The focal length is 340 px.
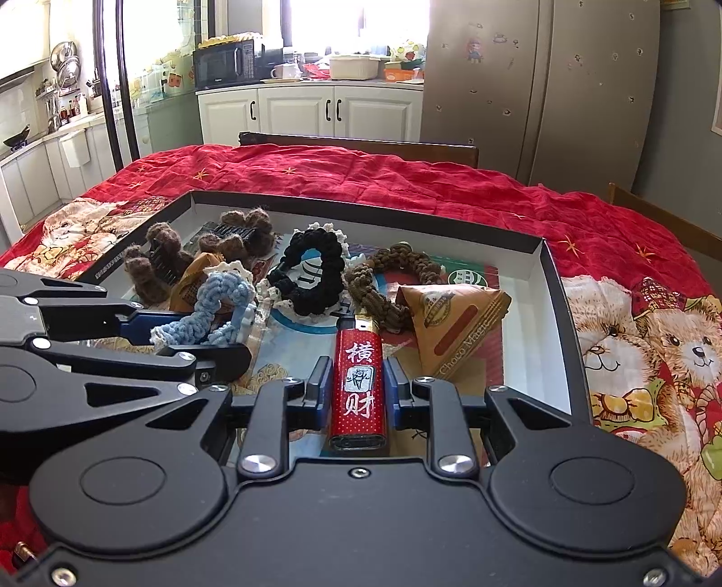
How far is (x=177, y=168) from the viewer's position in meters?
0.441

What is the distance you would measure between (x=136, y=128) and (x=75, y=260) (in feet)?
5.933

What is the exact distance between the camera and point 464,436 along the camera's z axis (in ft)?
0.215

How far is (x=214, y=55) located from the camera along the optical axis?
4.844 feet

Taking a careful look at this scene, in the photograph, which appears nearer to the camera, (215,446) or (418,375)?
(215,446)

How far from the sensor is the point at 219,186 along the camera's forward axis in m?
0.387

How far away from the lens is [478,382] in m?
0.168

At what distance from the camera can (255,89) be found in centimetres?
154.9

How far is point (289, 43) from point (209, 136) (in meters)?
0.804

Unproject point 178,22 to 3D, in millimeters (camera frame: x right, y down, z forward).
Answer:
(-1137, -1647, 1384)

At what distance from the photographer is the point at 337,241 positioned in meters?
0.221

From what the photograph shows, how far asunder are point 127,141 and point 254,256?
5.984 feet

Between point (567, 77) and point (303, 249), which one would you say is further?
point (567, 77)

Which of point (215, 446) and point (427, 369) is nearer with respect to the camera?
point (215, 446)

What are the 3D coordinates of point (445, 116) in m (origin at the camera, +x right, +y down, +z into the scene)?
(0.318, -0.620, 1.100)

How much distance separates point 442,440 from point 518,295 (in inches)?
7.34

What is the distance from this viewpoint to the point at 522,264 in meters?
0.235

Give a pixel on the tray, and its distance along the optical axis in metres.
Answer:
(555, 289), 0.188 metres
